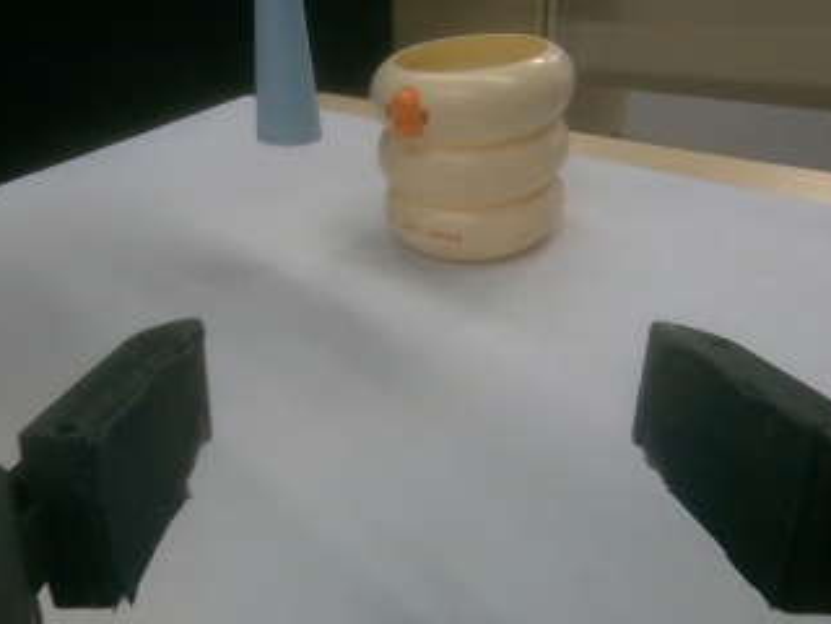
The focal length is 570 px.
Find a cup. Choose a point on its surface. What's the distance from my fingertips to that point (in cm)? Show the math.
Where the fingertips would meet: pixel (415, 344), depth ~ 11.2 cm
Cup: pixel (473, 92), depth ~ 25.6 cm
Forward = object depth - fingertip depth = 25.6 - 11.2 = 14.4 cm
Right of the fingertips ~ 3.8 cm
Down from the fingertips ~ -10.6 cm
Total distance = sqrt(forward**2 + right**2 + down**2) = sqrt(14.4**2 + 3.8**2 + (-10.6)**2) = 18.3 cm
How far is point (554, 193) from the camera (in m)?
0.307
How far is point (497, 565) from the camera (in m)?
0.174
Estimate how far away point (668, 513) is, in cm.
18.1
